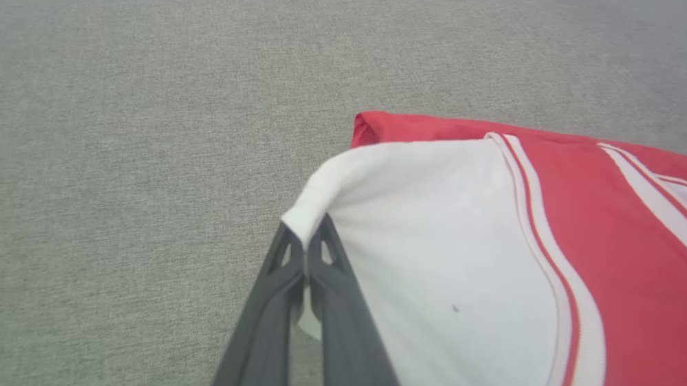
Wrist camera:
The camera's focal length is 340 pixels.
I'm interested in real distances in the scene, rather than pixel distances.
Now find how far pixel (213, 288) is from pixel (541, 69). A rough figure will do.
29 cm
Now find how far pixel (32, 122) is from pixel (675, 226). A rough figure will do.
40 cm
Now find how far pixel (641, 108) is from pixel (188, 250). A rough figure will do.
34 cm
